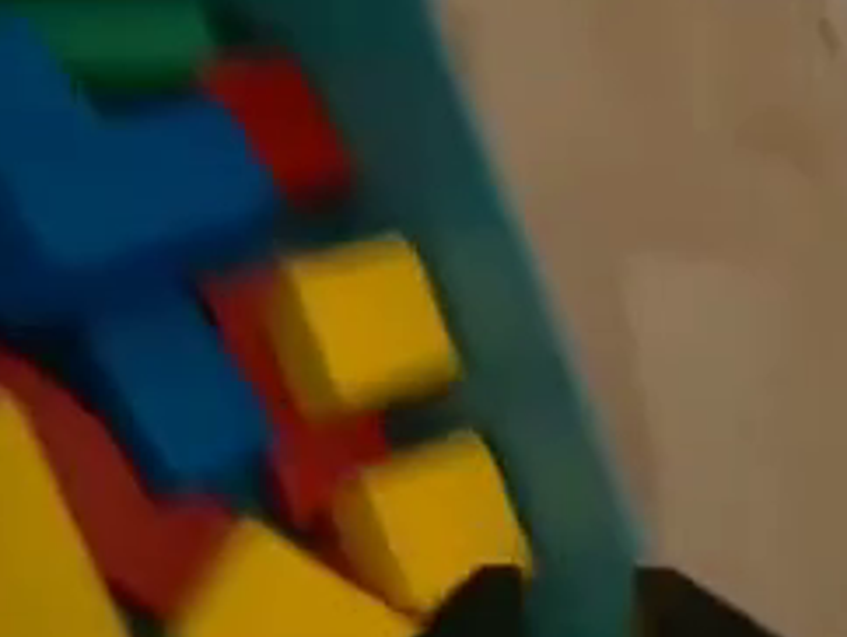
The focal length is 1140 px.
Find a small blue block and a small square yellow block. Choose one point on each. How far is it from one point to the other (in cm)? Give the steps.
Small blue block: pixel (183, 414), depth ≈ 22.0 cm
Small square yellow block: pixel (425, 519), depth ≈ 22.1 cm
Gap across the image ≈ 5.1 cm
Depth gap = 22.1 − 22.0 = 0.1 cm
Distance = √(gap across the image² + depth gap²) = √(5.1² + 0.1²) = 5.1 cm
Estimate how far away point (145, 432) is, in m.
0.216
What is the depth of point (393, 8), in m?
0.221
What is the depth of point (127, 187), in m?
0.217
